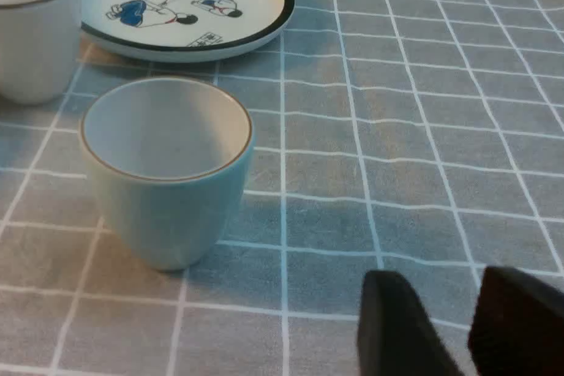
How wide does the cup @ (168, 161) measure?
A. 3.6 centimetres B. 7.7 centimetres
B
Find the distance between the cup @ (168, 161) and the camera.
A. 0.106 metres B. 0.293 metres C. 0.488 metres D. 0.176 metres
B
